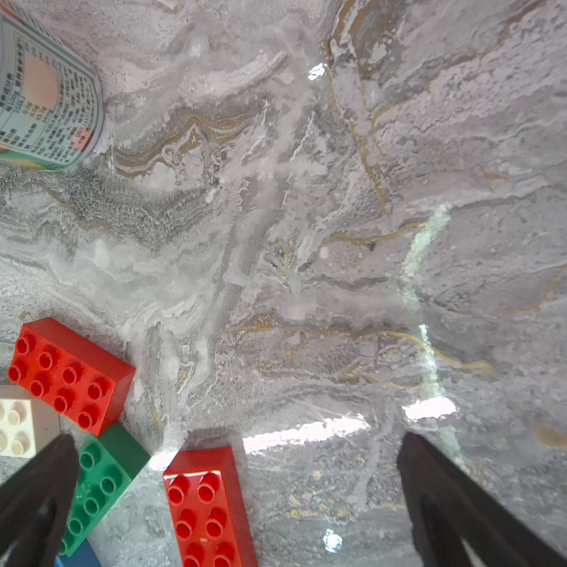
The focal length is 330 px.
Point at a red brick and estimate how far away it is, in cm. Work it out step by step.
Location: (207, 508)
Opposite edges: (171, 519), (244, 503)
Size in pixels = sqrt((244 - 171)^2 + (519 - 503)^2) = 75 px
Actual size: about 3.6 cm
Distance = focal length * actual size / size in pixels = 330 * 3.6 / 75 = 15.8 cm
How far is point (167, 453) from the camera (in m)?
0.186
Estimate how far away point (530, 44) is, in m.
0.134
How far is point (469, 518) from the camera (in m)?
0.067
